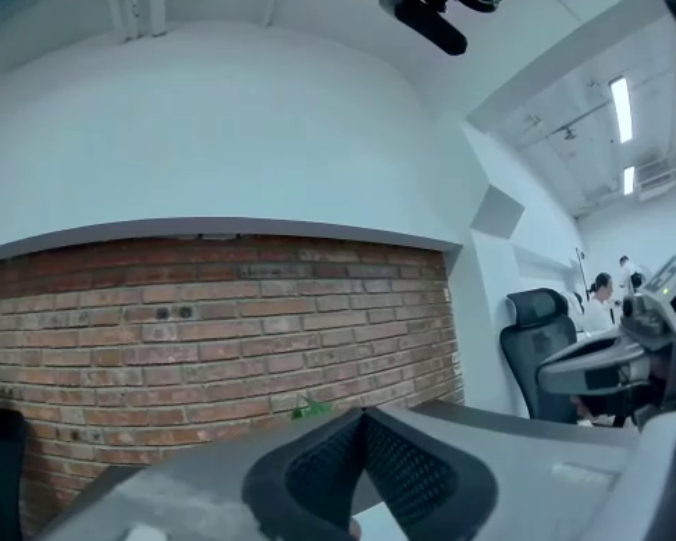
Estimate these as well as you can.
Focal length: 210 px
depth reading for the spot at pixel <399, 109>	40 inches
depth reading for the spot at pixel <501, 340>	26 inches
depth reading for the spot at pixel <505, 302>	30 inches
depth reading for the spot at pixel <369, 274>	31 inches
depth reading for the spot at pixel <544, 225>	58 inches
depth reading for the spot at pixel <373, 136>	33 inches
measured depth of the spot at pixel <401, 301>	31 inches
